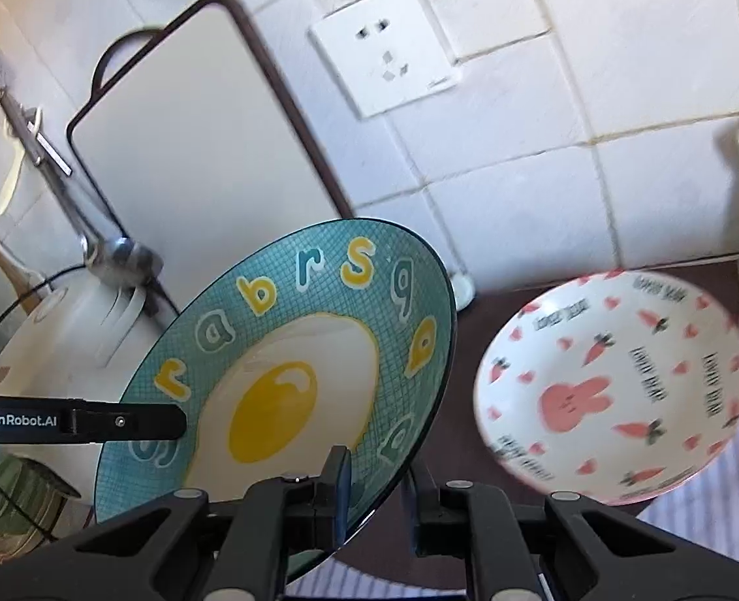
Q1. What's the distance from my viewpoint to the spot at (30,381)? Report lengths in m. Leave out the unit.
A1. 0.407

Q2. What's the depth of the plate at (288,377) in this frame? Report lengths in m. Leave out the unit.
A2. 0.209

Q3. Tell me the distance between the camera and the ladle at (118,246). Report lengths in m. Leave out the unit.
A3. 0.474

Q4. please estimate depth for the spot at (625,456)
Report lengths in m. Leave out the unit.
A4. 0.267

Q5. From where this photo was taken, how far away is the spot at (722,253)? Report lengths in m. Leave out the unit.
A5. 0.355

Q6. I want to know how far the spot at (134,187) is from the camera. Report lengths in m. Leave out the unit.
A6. 0.455

